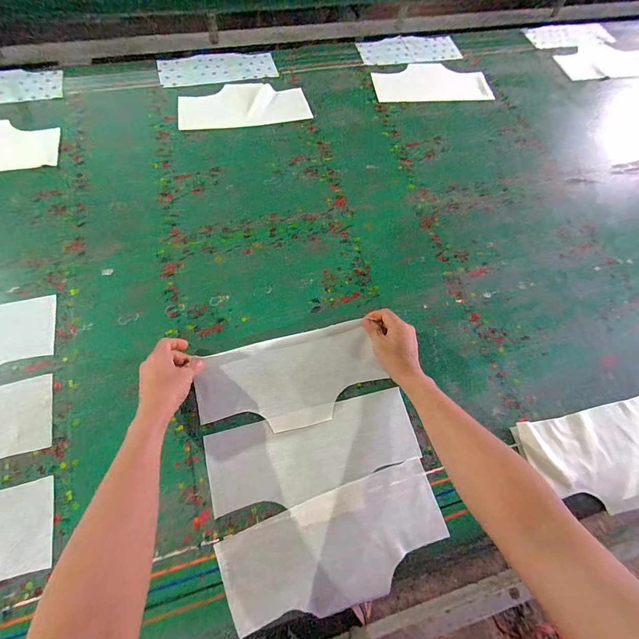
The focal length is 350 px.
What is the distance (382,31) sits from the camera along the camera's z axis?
101.6 centimetres

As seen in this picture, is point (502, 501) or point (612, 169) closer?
point (502, 501)

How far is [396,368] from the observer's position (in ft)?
1.73

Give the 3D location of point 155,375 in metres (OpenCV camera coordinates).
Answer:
(-0.224, 0.077, 0.481)

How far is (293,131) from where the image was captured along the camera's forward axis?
816 mm

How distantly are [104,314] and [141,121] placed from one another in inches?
18.94

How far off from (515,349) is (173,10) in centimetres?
124.3

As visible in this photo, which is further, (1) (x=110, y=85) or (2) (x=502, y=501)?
(1) (x=110, y=85)

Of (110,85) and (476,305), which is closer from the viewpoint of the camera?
(476,305)

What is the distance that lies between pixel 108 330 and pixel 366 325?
0.43 m

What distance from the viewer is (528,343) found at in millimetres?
619

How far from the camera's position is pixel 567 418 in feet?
1.84

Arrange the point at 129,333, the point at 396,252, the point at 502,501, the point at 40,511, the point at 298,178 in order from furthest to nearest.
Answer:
the point at 298,178, the point at 396,252, the point at 129,333, the point at 40,511, the point at 502,501

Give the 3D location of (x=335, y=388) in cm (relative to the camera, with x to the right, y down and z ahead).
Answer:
(2.6, 11.1, 56.8)

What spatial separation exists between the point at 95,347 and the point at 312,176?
53.7 cm

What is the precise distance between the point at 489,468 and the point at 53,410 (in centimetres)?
61.0

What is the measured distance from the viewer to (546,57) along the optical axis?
1038 mm

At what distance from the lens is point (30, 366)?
558 mm

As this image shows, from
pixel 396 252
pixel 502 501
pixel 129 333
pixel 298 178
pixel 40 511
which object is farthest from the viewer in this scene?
pixel 298 178

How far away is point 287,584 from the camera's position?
0.46 metres

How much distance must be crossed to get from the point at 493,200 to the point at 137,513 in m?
0.83

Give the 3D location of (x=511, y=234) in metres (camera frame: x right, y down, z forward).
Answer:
(0.394, -0.175, 0.721)

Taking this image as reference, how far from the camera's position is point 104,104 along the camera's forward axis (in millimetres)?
809
